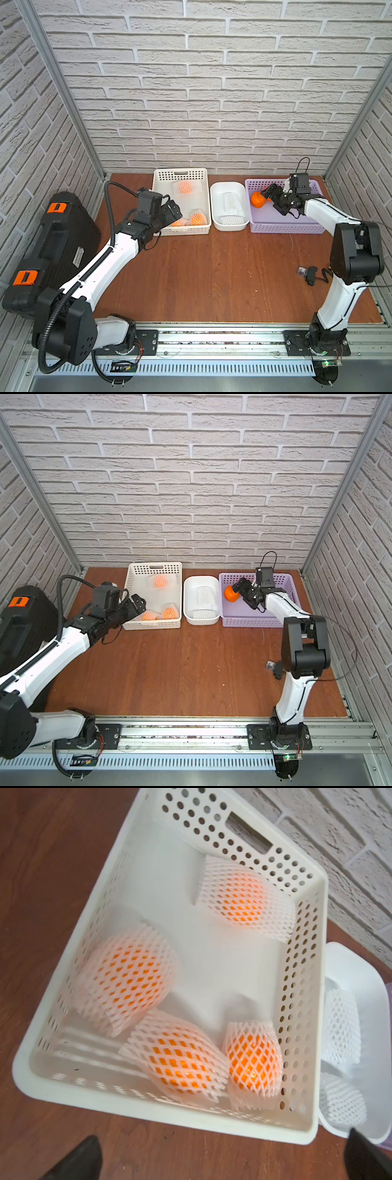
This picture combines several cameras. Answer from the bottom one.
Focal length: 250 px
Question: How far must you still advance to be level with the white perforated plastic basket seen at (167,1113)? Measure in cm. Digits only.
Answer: 6.5

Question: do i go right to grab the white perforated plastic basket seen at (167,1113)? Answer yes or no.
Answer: No.

